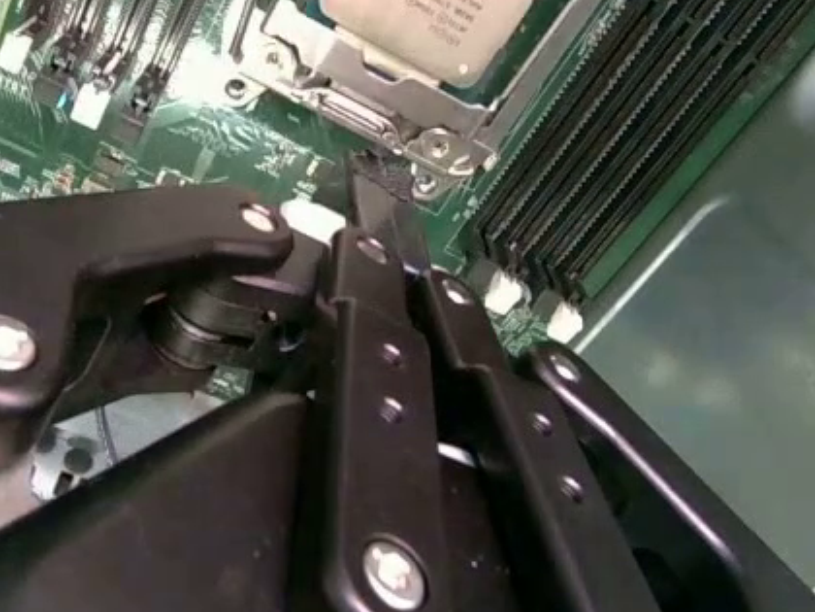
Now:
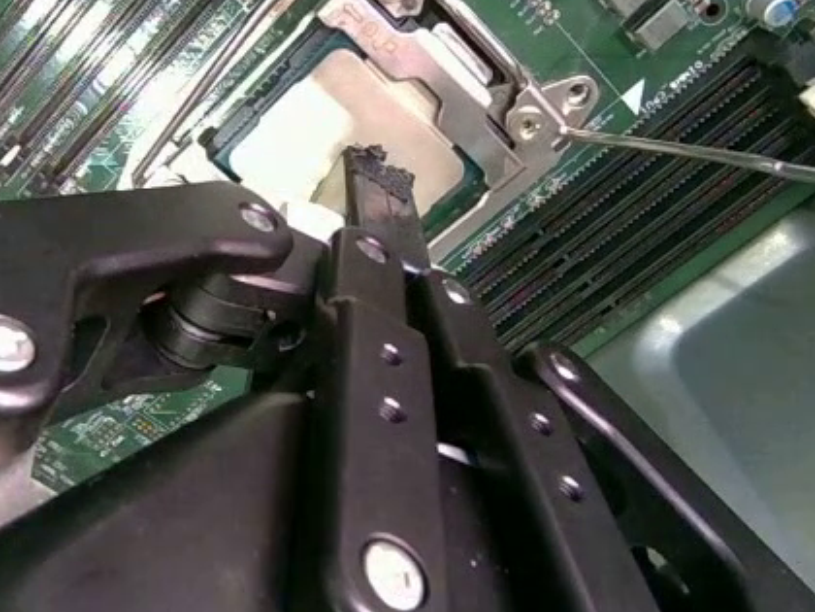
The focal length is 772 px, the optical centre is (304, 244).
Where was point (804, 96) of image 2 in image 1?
out of view
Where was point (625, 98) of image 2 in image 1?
out of view
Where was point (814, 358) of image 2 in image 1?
out of view
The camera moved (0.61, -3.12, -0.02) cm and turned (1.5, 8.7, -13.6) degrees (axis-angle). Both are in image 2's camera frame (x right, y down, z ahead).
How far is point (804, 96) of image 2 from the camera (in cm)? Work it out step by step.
In image 1: out of view, so can't triangulate
Estimated depth ≈ 15.8 cm
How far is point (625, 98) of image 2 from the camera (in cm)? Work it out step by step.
In image 1: out of view, so can't triangulate
Estimated depth ≈ 17.6 cm
